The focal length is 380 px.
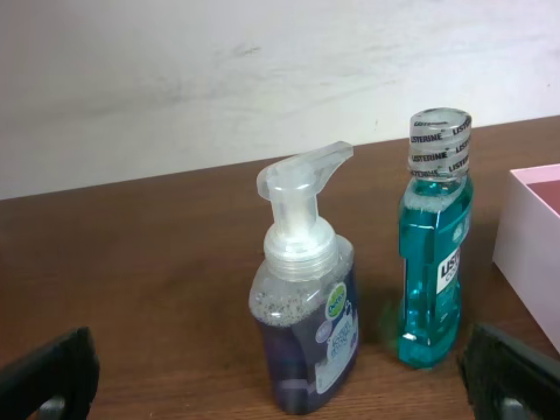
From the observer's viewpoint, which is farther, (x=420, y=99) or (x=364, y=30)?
(x=420, y=99)

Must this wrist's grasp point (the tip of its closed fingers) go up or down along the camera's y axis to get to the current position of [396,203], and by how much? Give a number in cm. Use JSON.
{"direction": "up", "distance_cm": 4.2}

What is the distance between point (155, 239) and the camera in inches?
18.51

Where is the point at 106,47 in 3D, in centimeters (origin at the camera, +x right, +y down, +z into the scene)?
(-24.8, -23.3, 54.1)

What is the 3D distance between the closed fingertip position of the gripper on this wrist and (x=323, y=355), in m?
0.145

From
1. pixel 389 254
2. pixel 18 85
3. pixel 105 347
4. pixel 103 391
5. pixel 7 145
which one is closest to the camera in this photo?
pixel 103 391

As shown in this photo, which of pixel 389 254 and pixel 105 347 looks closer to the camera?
pixel 105 347

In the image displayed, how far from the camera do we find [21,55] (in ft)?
1.787

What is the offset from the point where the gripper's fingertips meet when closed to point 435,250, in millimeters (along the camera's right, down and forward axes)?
(87, -11, 114)

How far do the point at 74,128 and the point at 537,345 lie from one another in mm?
653

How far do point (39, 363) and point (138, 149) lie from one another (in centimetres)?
59.3

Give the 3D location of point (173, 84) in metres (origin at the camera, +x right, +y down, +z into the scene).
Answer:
(-0.160, -0.188, 0.568)

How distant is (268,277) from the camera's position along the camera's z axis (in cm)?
20.6

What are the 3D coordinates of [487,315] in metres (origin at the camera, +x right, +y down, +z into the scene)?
(0.163, 0.083, 0.295)

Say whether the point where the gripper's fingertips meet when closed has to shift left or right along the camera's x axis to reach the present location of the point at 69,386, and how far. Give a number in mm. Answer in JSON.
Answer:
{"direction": "left", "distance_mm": 46}

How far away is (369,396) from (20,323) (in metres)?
0.339

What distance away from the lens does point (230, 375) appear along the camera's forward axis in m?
0.285

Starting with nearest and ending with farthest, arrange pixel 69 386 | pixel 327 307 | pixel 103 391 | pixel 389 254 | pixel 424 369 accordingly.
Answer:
pixel 69 386 < pixel 327 307 < pixel 424 369 < pixel 103 391 < pixel 389 254

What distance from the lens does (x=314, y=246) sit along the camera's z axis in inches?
7.67

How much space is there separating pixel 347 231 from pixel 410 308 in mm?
184

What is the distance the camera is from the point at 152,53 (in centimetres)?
54.5

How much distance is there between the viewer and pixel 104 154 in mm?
625

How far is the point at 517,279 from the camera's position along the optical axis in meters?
0.306

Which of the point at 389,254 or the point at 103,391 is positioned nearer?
the point at 103,391

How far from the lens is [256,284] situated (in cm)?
21.3

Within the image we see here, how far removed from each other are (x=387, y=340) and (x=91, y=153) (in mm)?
551

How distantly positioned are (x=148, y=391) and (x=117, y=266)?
0.187 metres
